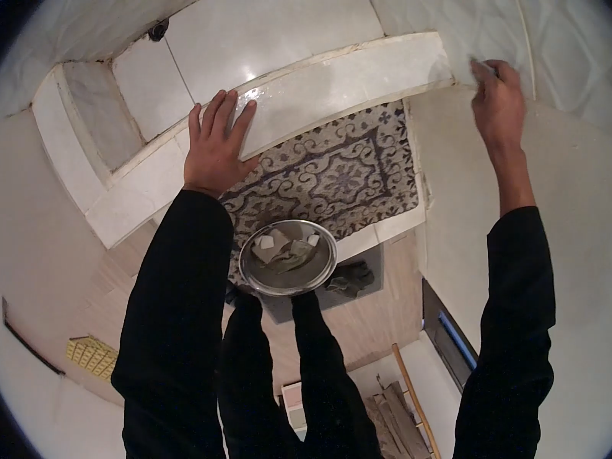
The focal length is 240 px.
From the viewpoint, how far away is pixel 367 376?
154.6cm

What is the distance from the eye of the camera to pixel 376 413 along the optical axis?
1192mm

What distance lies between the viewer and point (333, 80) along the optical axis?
30.5 centimetres

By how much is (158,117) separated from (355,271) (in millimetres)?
852

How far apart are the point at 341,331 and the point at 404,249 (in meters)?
0.62

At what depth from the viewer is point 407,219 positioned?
75.8 centimetres

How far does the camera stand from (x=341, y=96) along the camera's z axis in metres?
0.32

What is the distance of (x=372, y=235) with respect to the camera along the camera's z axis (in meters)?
0.77

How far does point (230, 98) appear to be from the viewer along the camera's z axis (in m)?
0.28

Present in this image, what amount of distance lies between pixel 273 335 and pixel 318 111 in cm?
117.6

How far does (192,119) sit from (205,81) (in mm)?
226

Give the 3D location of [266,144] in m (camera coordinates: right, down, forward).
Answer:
(-0.062, -0.129, 0.340)

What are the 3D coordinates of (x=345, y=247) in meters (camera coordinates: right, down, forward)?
(0.130, 0.059, 0.769)

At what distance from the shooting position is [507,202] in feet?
0.69

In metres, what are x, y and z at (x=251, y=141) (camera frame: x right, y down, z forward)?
(-0.083, -0.133, 0.332)

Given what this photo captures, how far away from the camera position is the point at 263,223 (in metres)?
0.66
